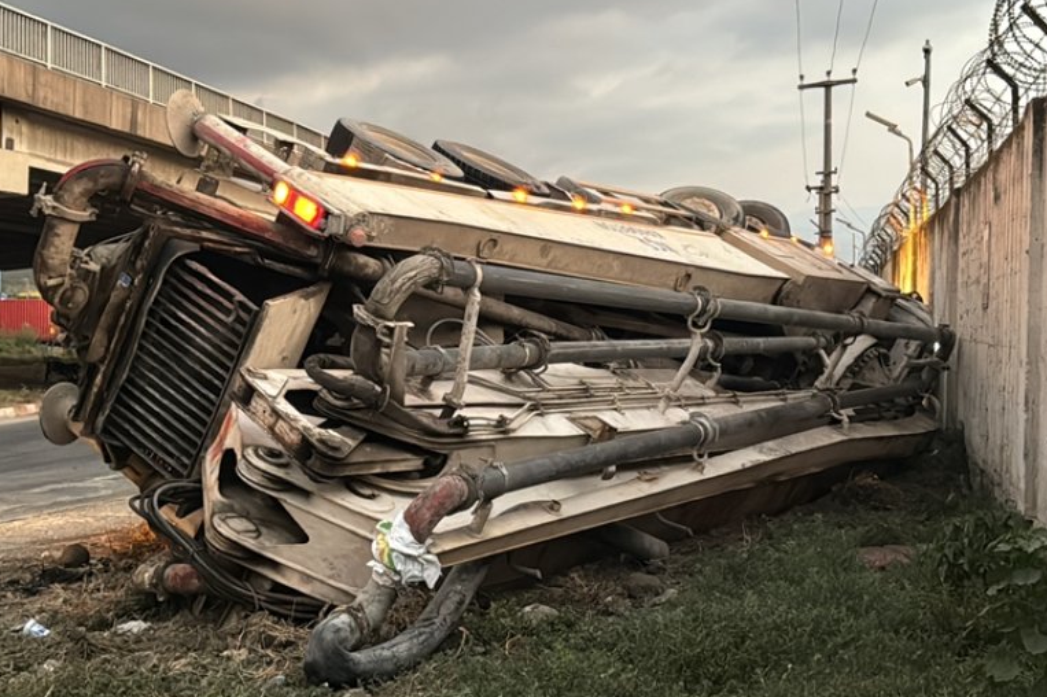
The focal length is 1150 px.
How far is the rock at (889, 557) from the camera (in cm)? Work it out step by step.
Opposite edges: (857, 558), (913, 553)
Physical size ≈ 30.6 cm
Size in pixels = √((913 - 857)² + (558 - 553)²) = 56 px
Depth = focal length · physical size / size in pixels = 1150 · 30.6 / 56 = 628.4 cm
